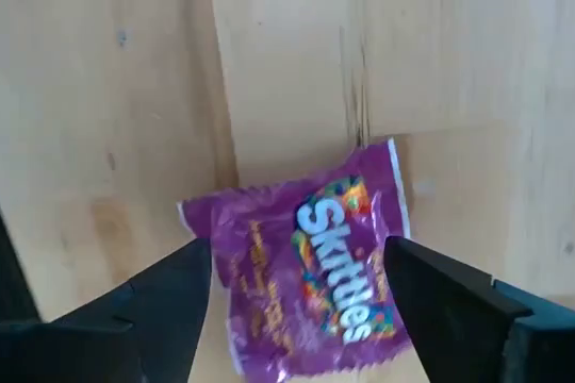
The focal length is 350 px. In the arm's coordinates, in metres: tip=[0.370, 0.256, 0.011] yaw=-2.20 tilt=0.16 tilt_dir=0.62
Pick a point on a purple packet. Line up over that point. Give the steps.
Purple packet: at (297, 232)
Going straight down, the gripper lands at: (305, 247)
Gap right in the image ≈ -0.004 m
Gap up in the image ≈ 0.005 m
Image right, in the arm's axes = (cos(yaw), sin(yaw)) = (cos(-2.20), sin(-2.20)) = (-0.589, -0.808)
Image up, in the arm's axes = (-sin(yaw), cos(yaw)) = (0.808, -0.589)
Move = gap right × image right + gap up × image up = -0.004 × (-0.589, -0.808) + 0.005 × (0.808, -0.589) = (0.006, 0.000) m
Target = tip + move = (0.370, 0.256) + (0.006, 0.000) = (0.376, 0.256) m
Distance to move = √(0.006² + 0.000²) = 0.006 m
Lined up before the move (within 0.02 m)? 0.006 < 0.02, so yes
